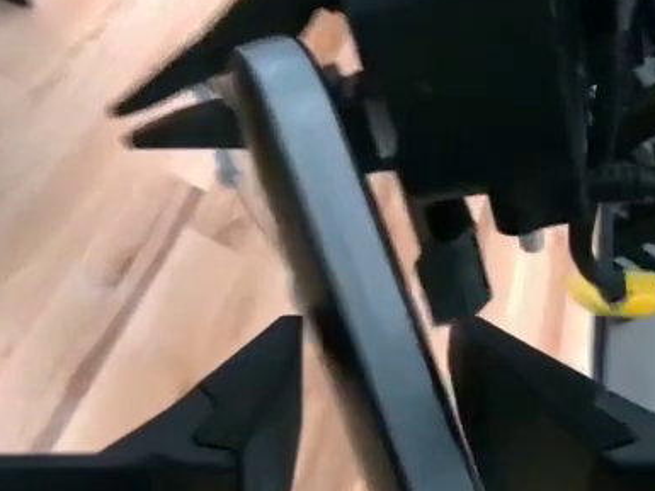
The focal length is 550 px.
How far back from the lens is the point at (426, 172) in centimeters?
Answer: 11.7
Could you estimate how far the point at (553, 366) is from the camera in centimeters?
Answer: 8.0
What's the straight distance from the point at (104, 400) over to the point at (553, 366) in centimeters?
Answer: 28.6
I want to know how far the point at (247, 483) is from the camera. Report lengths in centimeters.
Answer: 6.0
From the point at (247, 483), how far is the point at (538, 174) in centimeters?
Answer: 8.0
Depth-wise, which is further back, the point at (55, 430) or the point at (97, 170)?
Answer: point at (97, 170)
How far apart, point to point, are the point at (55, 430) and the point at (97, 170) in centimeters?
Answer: 16.5
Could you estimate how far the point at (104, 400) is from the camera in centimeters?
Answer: 30.8
